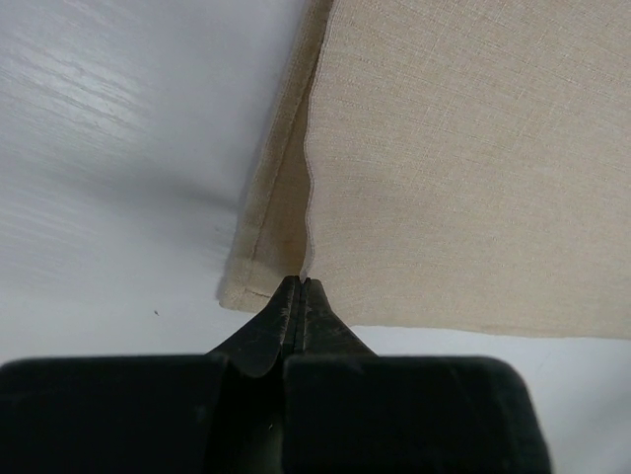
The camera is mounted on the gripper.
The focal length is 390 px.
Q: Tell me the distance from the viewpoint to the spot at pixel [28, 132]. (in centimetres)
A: 12.8
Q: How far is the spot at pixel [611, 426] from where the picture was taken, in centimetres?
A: 42.3
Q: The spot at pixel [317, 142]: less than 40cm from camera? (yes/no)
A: yes
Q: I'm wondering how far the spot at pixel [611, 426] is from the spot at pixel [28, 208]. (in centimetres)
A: 55.9
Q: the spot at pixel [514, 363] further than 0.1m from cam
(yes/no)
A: yes
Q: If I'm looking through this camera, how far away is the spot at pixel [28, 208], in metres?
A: 0.142
